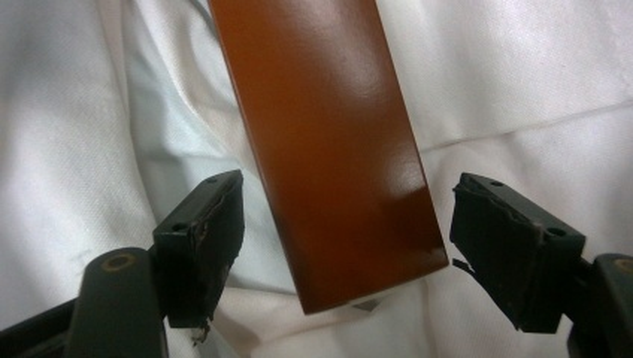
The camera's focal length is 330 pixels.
Can the camera see the glossy brown box right now?

Yes.

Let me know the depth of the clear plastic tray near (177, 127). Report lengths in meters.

Not in frame.

